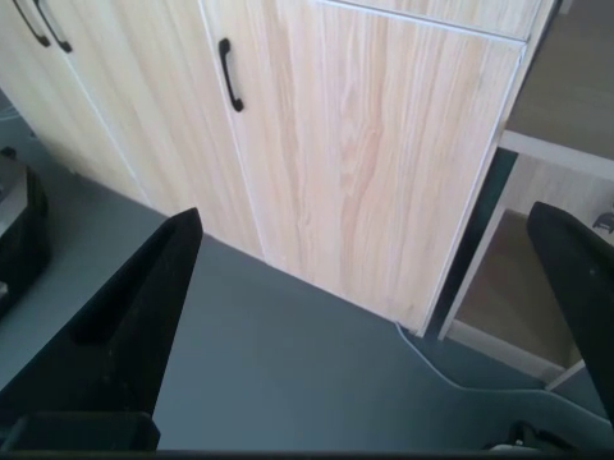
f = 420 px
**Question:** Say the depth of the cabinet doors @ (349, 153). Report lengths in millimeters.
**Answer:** 678mm

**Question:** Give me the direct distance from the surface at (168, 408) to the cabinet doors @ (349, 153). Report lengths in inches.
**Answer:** 29.7in

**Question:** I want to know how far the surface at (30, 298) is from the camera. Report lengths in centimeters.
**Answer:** 121.6cm

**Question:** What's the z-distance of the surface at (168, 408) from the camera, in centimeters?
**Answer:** 101.3cm

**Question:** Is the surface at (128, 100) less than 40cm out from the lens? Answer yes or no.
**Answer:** no

